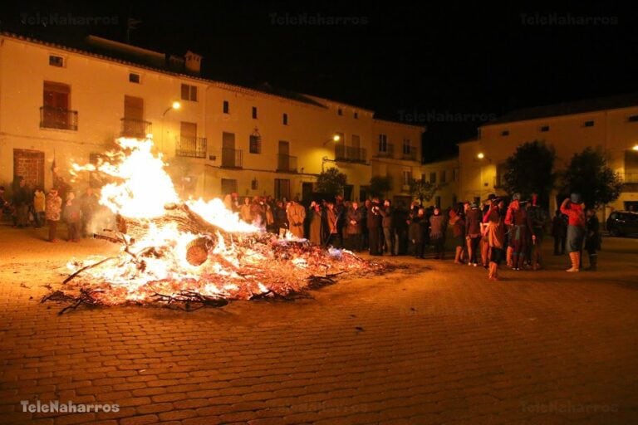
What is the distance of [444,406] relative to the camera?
4.20m

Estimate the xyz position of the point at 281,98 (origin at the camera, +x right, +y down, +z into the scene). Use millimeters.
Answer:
(-2757, -8332, 35281)

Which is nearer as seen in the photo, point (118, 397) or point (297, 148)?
point (118, 397)

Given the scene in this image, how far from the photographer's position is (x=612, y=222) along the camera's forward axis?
28.6 m

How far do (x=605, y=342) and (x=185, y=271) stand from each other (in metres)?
6.63

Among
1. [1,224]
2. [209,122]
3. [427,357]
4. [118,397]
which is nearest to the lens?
[118,397]

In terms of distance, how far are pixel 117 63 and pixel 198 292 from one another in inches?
887

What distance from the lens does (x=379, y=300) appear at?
27.7 feet

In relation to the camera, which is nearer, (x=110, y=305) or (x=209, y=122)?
(x=110, y=305)

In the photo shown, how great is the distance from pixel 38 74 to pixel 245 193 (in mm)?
14117

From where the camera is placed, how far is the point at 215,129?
31594mm

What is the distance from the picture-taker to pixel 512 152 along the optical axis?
41.8m

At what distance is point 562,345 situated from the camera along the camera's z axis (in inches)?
236

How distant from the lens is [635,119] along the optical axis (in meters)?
35.1

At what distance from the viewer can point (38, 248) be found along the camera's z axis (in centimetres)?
1407

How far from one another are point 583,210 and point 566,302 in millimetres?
4440

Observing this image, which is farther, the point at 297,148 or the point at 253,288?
the point at 297,148

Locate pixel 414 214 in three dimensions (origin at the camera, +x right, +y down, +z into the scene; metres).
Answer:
(2.93, 0.06, 14.79)

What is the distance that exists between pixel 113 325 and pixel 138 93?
23943 mm

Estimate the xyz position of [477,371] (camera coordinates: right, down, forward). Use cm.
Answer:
(166, 167, 509)

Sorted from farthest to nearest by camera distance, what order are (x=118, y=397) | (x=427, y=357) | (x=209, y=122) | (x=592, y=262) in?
(x=209, y=122)
(x=592, y=262)
(x=427, y=357)
(x=118, y=397)

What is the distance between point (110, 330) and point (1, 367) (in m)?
1.45

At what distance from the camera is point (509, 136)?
42156mm
